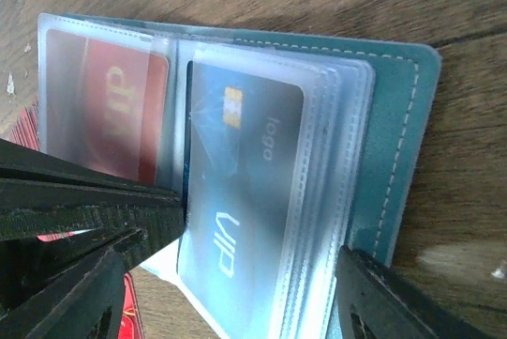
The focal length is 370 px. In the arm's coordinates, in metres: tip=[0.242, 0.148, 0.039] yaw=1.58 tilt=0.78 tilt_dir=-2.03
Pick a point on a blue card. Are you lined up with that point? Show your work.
Blue card: at (243, 115)
Spot straight below the gripper: (259, 255)
Offset right in the picture ≈ -0.006 m
Offset up in the picture ≈ 0.039 m
Picture right, in the arm's axes = (cos(yaw), sin(yaw)) = (cos(1.58), sin(1.58)) = (-0.009, 1.000)
Picture up, in the arm's axes = (-sin(yaw), cos(yaw)) = (-1.000, -0.009)
Move = offset right · picture right + offset up · picture up = -0.006 · (-0.009, 1.000) + 0.039 · (-1.000, -0.009) = (-0.039, -0.006) m
New position = tip + move = (0.242, 0.148) + (-0.039, -0.006) = (0.203, 0.142) m
Distance to move = √((-0.039)² + (-0.006)²) = 0.039 m
Lined up (within 0.02 m)? 0.039 ≥ 0.02, so no
